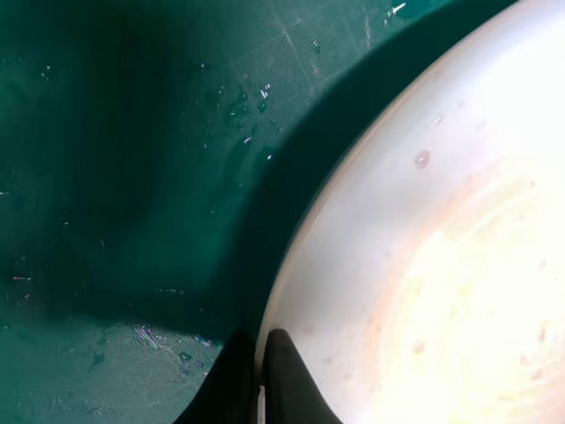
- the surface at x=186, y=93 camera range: 7.8 cm
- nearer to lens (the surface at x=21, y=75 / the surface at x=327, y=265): the surface at x=21, y=75
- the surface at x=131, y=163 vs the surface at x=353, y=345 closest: the surface at x=131, y=163
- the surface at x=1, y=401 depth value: 9.0 cm
